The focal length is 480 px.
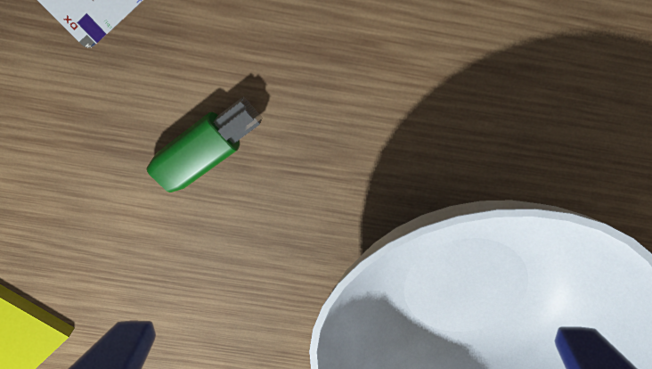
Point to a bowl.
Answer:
(489, 306)

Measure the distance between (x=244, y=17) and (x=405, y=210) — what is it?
0.11 m

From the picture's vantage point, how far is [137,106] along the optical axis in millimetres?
198

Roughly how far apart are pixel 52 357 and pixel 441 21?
275 mm

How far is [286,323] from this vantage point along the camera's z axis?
0.26 meters

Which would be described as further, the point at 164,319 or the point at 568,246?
the point at 164,319

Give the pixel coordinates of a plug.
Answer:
(203, 146)

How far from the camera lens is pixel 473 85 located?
0.19 m

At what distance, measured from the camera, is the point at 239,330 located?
261 millimetres

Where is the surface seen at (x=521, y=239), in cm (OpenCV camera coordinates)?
(9.1, 2.5, 21.9)

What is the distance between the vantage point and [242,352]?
270mm

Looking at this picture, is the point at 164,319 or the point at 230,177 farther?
the point at 164,319

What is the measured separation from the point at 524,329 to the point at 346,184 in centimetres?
12.4

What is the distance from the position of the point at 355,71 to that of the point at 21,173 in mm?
155

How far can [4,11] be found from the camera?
0.594 ft

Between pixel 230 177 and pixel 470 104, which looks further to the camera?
pixel 230 177

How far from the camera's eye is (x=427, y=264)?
0.23m

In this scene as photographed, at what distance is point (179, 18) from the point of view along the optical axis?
0.18m

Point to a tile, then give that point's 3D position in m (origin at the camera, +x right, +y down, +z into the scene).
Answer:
(2, 332), at (-0.172, 0.079, 0.258)

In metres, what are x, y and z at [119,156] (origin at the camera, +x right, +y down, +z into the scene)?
(-0.090, -0.012, 0.210)
